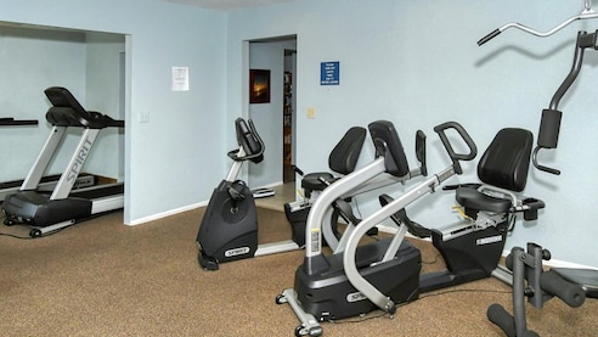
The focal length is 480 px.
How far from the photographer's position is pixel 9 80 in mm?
6275

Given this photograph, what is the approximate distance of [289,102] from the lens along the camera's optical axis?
735 cm

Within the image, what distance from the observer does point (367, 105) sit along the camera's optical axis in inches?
186

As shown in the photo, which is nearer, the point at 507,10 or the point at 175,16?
the point at 507,10

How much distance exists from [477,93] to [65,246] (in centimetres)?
389

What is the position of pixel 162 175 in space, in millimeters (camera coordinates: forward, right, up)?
(5491, -1538, -80)

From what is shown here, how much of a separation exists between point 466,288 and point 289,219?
1.58m

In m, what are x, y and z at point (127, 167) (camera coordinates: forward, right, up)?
(5.18, -1.82, 0.02)

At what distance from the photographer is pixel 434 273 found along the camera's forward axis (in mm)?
3427

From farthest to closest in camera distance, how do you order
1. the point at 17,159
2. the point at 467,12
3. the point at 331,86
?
the point at 17,159, the point at 331,86, the point at 467,12

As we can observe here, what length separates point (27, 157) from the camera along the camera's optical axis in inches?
259

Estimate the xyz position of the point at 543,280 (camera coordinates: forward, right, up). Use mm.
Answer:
(2170, 1128, -514)

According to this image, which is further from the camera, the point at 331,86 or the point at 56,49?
the point at 56,49

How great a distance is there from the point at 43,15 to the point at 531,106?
14.0ft

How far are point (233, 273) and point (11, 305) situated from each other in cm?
146

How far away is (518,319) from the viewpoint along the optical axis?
87.4 inches

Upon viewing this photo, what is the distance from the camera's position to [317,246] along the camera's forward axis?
291 centimetres

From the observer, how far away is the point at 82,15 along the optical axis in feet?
15.2

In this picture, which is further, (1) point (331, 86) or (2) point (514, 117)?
(1) point (331, 86)

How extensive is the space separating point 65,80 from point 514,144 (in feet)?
19.7

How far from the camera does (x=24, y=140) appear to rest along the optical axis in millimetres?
6523

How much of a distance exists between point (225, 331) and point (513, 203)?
2041 mm

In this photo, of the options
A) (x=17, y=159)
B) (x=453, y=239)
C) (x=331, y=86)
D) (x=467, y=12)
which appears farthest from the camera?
(x=17, y=159)
